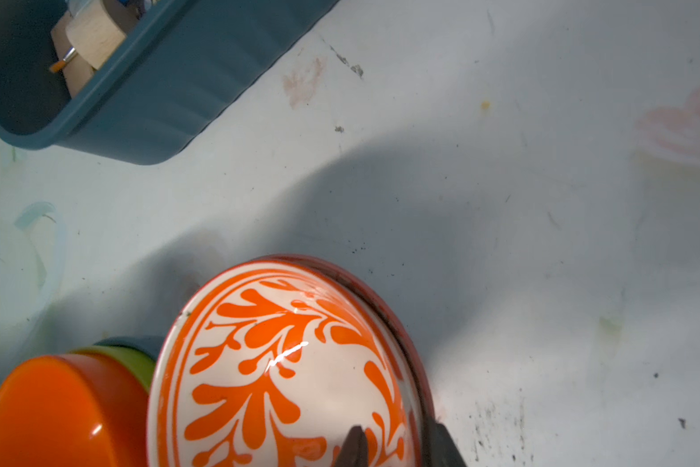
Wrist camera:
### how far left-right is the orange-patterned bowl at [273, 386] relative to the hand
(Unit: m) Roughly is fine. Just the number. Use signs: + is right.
-0.05

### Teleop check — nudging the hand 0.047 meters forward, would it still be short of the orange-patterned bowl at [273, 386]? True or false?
False.

